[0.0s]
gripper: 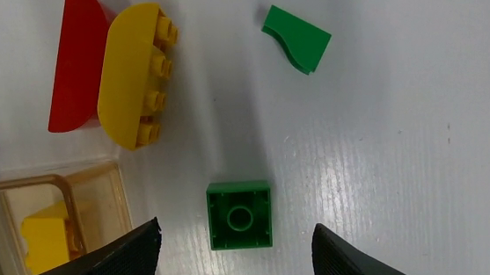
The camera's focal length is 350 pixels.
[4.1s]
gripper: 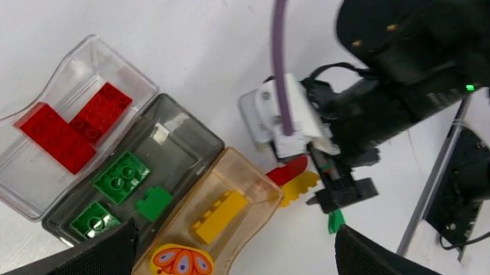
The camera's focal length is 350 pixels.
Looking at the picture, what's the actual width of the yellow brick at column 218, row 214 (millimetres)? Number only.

26

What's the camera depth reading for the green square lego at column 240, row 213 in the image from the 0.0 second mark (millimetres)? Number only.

177

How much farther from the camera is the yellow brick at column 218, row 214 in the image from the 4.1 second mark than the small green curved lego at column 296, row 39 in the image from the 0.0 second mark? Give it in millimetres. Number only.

199

